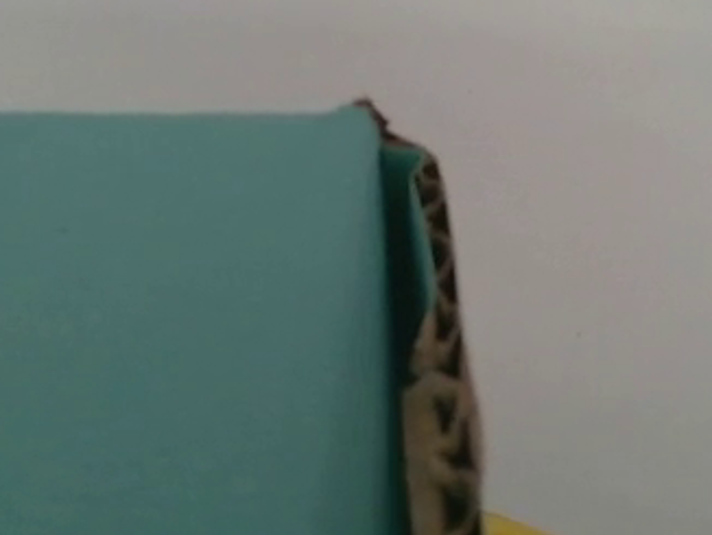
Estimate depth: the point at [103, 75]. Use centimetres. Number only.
31.2
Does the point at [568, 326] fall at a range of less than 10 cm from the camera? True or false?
False
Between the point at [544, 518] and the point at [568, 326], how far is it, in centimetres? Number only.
6.0
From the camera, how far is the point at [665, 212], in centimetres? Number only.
28.2
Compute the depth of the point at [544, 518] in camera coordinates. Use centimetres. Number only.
24.0
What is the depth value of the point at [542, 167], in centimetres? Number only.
29.1
